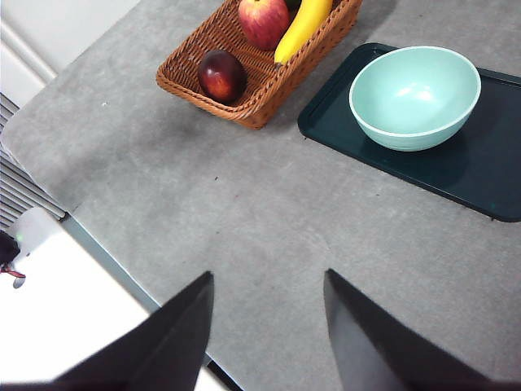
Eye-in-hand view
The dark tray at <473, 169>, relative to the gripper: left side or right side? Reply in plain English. The answer is right.
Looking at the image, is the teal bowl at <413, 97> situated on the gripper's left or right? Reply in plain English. Right, I think.
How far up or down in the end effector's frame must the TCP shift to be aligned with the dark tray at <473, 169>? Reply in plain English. The gripper should go 0.034 m down.
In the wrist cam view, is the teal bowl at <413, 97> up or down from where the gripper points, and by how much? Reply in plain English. Just 0.024 m up.
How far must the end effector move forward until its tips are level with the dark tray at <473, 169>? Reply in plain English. 0.236 m.
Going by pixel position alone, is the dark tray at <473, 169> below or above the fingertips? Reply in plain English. In the photo, the dark tray at <473, 169> is above the fingertips.
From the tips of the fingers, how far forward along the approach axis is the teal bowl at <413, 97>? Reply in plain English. It's 0.317 m.
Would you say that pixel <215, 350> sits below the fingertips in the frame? Yes.
